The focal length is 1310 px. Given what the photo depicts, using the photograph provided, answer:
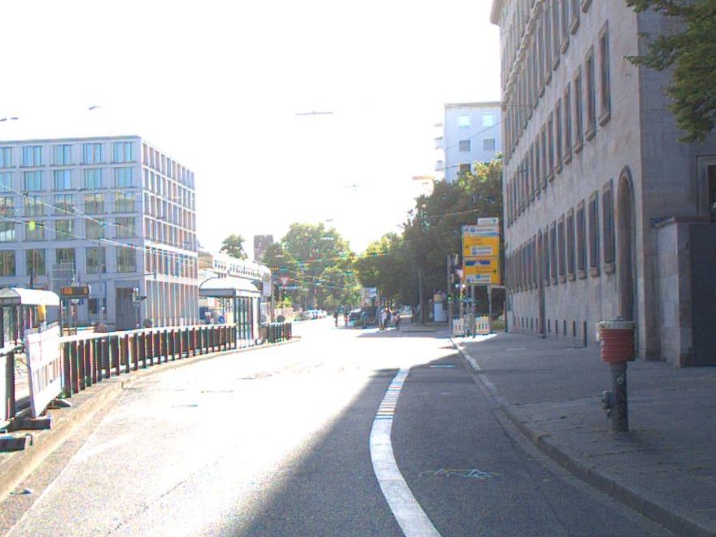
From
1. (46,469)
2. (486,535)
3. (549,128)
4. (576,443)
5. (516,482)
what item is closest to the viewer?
(486,535)

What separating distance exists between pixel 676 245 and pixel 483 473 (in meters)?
18.4

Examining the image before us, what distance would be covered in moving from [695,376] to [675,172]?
897 cm

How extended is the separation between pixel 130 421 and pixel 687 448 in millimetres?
8655

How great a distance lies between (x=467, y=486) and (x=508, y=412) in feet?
26.7

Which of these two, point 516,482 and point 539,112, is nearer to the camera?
point 516,482

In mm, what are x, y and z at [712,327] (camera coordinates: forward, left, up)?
(29306, -7743, -1237)

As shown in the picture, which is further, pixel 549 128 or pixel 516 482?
pixel 549 128

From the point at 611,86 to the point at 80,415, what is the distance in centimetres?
2258

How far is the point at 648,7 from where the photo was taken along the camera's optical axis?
1840 cm

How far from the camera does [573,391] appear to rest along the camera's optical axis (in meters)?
22.2

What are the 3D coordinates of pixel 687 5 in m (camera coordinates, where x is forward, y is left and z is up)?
(18.15, -4.43, 3.38)

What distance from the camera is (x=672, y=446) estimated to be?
13.2 meters

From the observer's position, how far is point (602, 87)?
38591mm

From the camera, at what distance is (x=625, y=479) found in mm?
11308

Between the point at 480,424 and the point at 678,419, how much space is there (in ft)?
9.28

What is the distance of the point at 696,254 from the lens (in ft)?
96.2

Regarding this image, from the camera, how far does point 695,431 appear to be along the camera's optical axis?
14.4m

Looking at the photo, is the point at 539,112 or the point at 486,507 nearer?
the point at 486,507

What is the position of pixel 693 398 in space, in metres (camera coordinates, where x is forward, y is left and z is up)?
(18.73, -4.71, -1.74)

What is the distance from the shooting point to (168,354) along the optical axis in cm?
4098

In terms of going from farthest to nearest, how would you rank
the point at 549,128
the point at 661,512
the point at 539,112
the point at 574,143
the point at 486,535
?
the point at 539,112
the point at 549,128
the point at 574,143
the point at 661,512
the point at 486,535

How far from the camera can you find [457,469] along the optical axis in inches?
508
